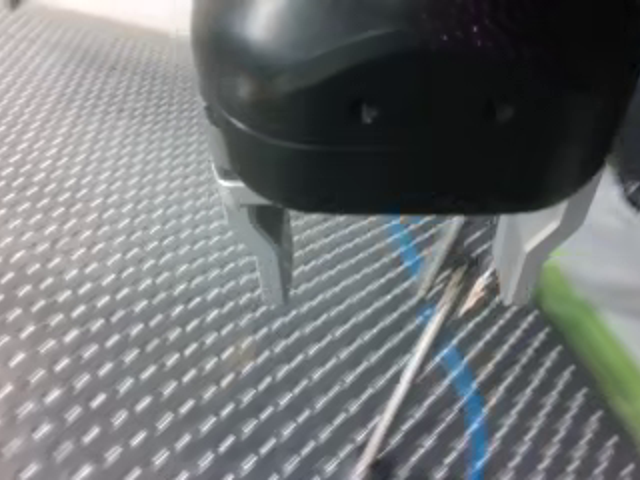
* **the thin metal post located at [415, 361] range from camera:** 0.259 metres
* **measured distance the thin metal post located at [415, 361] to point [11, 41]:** 0.554 metres
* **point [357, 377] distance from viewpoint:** 0.349 metres
